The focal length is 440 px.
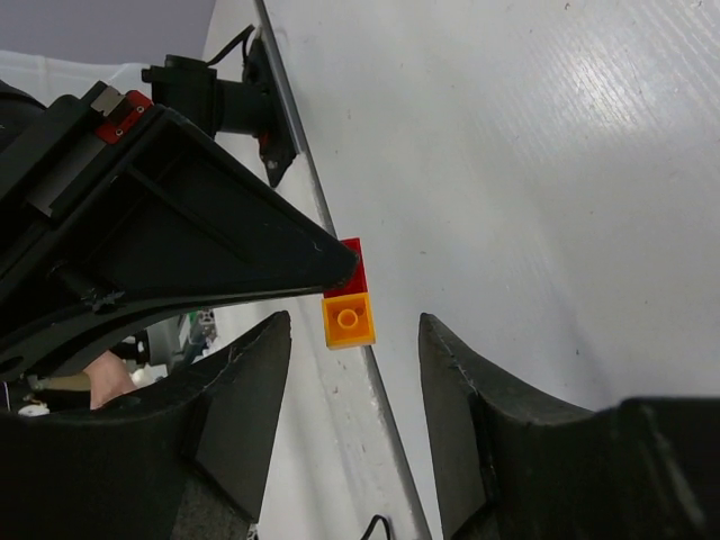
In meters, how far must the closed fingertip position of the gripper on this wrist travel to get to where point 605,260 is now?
0.145

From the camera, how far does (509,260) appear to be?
27.1 centimetres

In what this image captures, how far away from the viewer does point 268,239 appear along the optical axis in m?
0.152

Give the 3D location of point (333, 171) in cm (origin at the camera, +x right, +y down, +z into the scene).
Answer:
(-3.6, -9.7, 44.6)

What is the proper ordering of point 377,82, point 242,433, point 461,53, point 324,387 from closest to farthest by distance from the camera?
point 242,433 → point 461,53 → point 377,82 → point 324,387

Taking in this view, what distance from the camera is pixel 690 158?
0.187 m

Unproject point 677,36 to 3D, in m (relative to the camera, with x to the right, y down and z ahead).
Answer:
(0.133, -0.100, 0.188)

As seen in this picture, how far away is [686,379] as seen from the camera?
0.194 meters

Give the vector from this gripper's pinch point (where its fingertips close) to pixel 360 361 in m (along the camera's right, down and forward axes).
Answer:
(-0.003, 0.070, 0.270)

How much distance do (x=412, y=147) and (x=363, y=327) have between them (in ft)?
0.739

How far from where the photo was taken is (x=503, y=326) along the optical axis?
279mm

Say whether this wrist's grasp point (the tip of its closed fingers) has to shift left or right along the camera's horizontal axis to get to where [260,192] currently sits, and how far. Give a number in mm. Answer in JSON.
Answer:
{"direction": "left", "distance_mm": 32}

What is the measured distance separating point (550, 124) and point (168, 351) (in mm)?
1073

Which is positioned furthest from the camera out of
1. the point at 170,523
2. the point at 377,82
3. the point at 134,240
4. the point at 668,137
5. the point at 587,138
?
the point at 377,82

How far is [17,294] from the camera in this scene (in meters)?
0.128

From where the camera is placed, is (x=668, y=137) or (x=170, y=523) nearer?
(x=170, y=523)

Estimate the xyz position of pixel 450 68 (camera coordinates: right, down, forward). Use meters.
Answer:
(0.056, -0.137, 0.302)

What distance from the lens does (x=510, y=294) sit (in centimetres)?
27.3

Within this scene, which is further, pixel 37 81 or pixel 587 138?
pixel 37 81

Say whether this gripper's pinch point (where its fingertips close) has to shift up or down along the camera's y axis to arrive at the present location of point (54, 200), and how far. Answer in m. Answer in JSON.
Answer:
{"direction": "up", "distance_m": 0.039}

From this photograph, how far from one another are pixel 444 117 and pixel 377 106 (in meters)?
0.087

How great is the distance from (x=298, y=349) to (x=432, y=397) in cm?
46.7

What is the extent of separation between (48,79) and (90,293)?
15.24 inches

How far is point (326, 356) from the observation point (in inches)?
18.61

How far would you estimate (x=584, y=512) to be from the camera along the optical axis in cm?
4.1

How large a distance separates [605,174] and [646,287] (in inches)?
2.29

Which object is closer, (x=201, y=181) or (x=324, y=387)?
(x=201, y=181)
